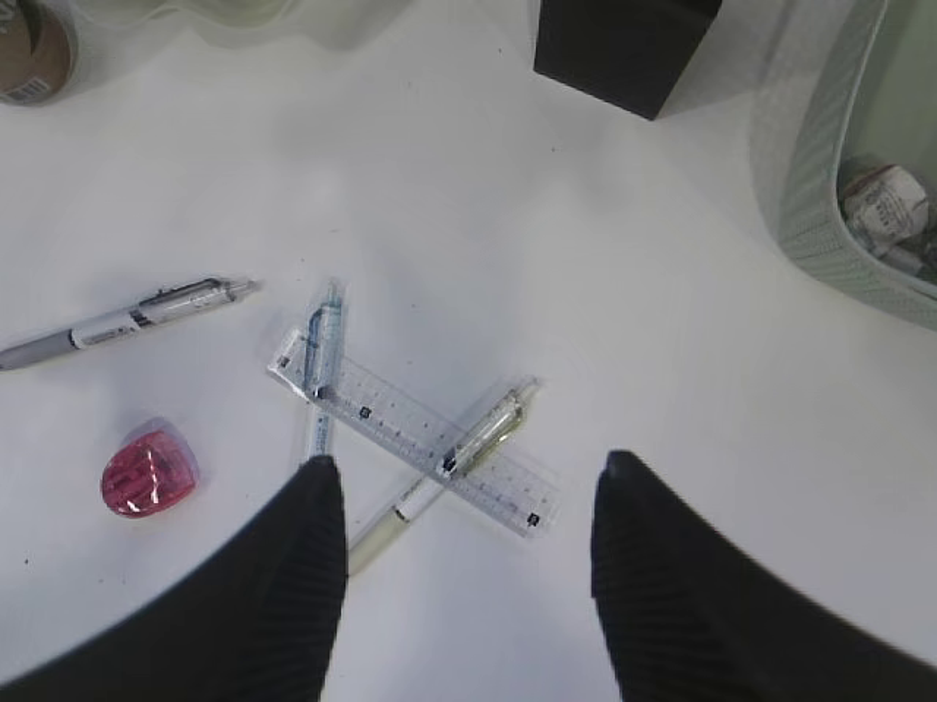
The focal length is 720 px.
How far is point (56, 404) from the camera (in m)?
0.38
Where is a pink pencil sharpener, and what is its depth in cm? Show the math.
Position in the image: (148, 476)
Endpoints: (121, 449), (176, 504)
Span in the image = √((176 − 121)² + (504 − 449)²) = 78 px
True span ≈ 3.9 cm
Depth = focal length × true span ÷ span in the image = 720 × 3.9 ÷ 78 = 36.0 cm
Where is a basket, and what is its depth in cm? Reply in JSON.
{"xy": [813, 163], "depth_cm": 31.6}
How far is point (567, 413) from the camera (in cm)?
37.3
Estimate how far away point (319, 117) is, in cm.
39.2
